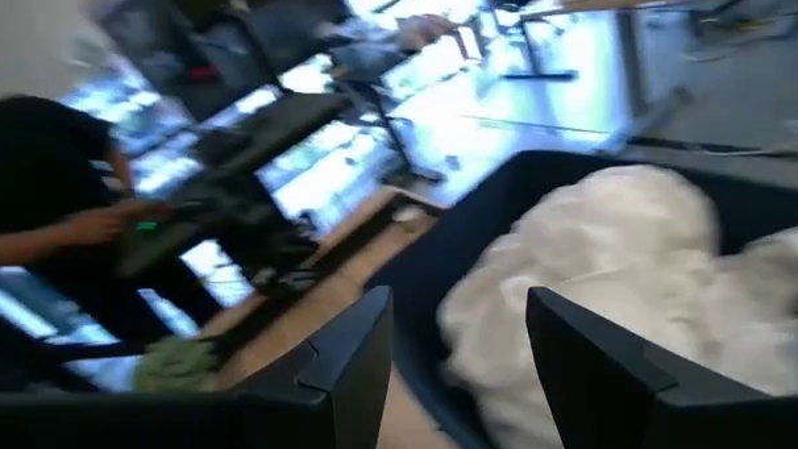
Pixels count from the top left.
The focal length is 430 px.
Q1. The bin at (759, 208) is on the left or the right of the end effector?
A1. right

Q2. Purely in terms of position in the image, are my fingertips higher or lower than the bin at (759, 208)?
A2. lower

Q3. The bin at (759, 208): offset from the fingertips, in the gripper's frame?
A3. right: 255 millimeters, down: 45 millimeters, forward: 222 millimeters

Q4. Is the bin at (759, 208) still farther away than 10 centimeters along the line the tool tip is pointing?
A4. yes

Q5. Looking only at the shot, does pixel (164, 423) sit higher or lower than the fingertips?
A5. lower

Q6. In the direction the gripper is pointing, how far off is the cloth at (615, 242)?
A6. 212 millimeters

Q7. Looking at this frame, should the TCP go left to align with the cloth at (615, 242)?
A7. no

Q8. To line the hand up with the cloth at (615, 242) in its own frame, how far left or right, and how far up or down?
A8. right: 141 millimeters, down: 70 millimeters

